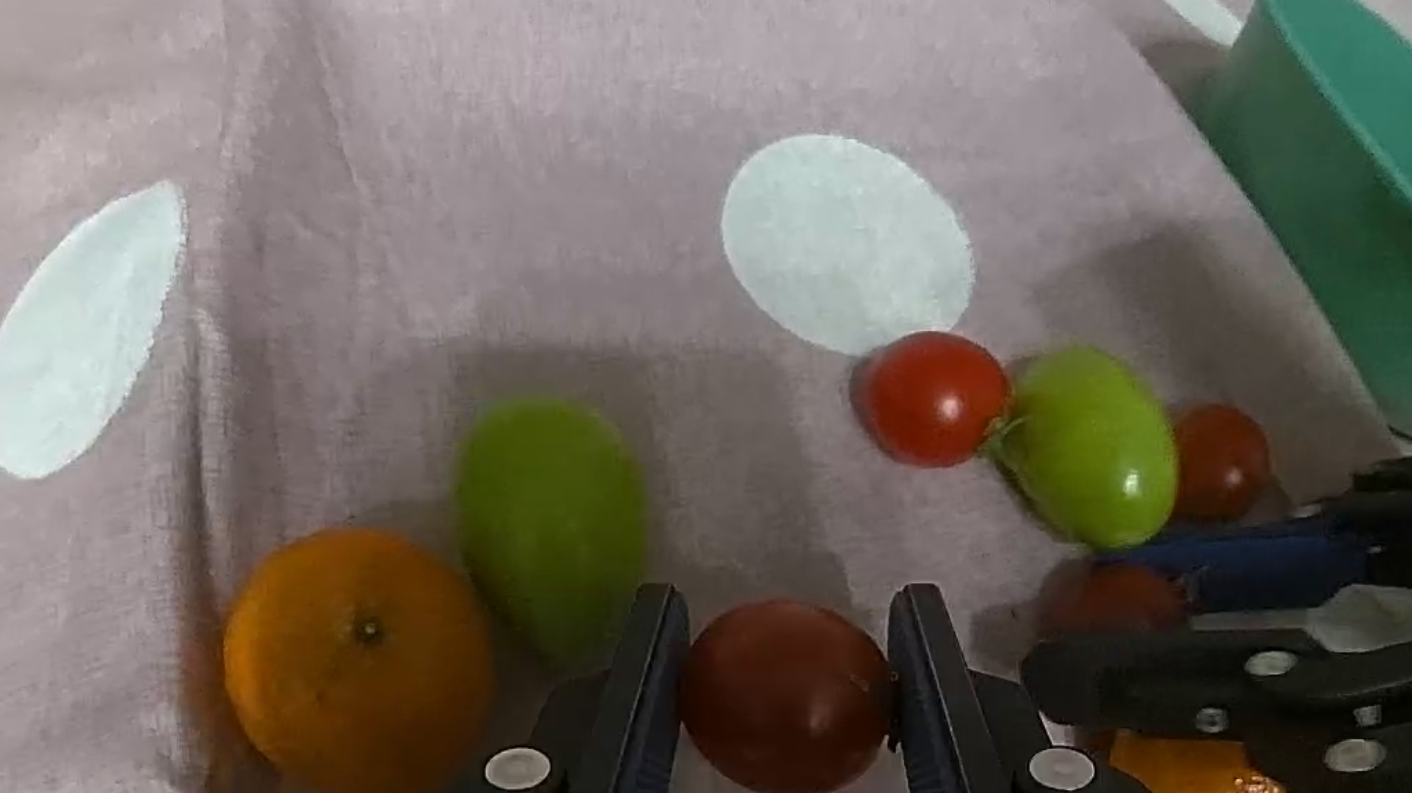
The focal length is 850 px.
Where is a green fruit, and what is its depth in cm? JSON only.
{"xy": [550, 495], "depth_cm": 13.2}
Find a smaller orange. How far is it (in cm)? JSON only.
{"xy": [358, 644], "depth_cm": 10.4}
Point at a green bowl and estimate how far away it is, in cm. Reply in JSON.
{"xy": [1408, 215], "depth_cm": 19.0}
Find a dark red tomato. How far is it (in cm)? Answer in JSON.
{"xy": [787, 695], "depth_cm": 10.3}
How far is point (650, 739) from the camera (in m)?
0.089
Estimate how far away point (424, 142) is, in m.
0.192
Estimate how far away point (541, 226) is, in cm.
19.5
